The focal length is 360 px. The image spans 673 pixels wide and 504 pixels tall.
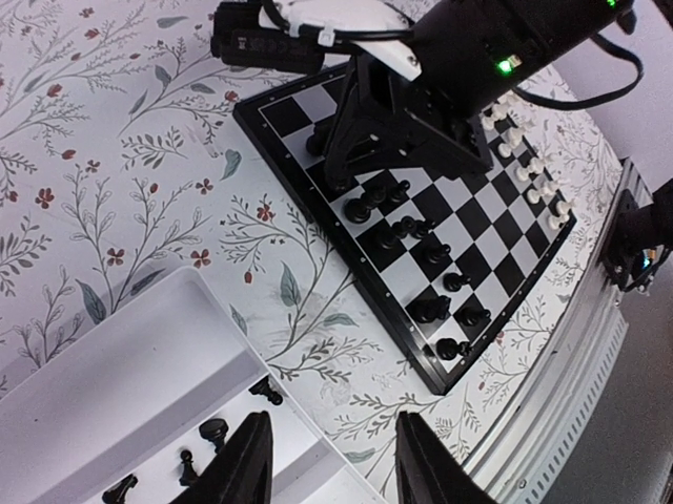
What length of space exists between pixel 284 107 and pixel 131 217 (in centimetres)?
14.5

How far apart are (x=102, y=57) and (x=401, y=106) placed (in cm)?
28.6

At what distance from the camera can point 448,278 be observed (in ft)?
0.894

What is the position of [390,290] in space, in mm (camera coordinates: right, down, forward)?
(42, 32, 259)

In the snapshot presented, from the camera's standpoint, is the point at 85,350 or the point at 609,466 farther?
the point at 609,466

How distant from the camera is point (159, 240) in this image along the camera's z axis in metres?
0.231

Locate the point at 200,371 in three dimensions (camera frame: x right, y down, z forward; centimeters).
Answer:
(-8.8, 8.2, 21.6)

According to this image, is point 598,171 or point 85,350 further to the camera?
point 598,171

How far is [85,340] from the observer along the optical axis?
19.5cm

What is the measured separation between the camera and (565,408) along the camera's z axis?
305 millimetres

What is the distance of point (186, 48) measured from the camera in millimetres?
277

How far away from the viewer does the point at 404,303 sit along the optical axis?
25.9cm

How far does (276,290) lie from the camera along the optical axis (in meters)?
0.249

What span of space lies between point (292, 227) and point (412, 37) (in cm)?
16.2

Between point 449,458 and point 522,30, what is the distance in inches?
6.08

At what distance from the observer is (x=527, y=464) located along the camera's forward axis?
0.897ft

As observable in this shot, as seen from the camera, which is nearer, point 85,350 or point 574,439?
point 85,350

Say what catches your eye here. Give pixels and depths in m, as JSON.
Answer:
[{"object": "tray", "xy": [106, 390], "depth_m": 0.191}]
